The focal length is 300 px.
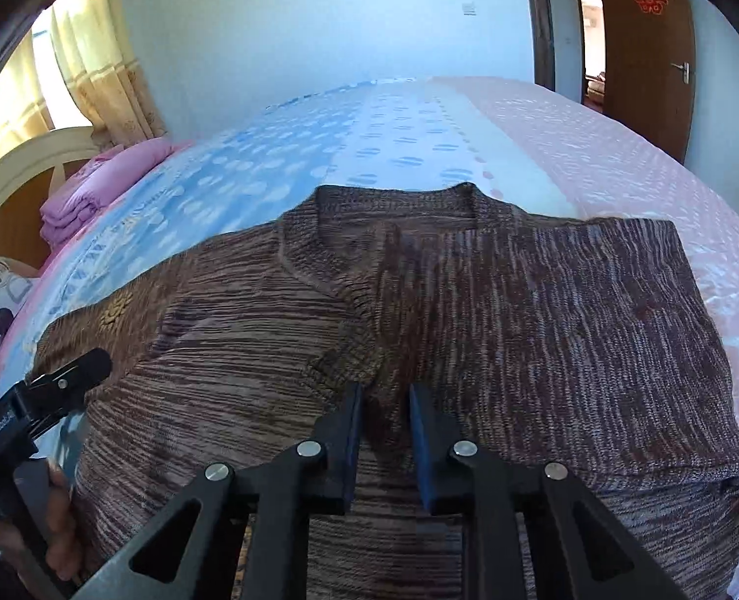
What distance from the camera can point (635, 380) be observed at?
9.2 cm

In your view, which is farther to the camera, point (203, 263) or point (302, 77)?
point (302, 77)

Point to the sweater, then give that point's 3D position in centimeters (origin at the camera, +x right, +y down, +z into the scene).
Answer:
(477, 319), at (5.1, 0.9, 13.7)

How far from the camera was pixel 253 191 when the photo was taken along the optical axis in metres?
0.312

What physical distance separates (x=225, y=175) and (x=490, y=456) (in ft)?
1.629

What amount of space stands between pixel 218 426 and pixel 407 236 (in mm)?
153

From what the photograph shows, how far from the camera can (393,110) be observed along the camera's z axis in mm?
463

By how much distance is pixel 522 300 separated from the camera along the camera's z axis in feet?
0.451

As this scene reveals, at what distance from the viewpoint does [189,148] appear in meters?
0.840

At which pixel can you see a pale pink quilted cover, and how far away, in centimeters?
(599,146), 27.7 centimeters

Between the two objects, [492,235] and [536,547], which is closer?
[536,547]

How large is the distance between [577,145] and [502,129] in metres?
0.105

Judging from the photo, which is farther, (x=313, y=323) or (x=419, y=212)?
(x=419, y=212)

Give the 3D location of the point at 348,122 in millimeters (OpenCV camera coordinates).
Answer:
(-37, -300, 447)

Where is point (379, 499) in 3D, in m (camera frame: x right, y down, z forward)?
(0.003, 0.071, 0.091)

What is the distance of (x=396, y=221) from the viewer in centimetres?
20.4

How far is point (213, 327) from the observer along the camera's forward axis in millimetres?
168

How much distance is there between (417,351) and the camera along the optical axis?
5.17 inches

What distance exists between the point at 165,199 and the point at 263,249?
1.270 ft
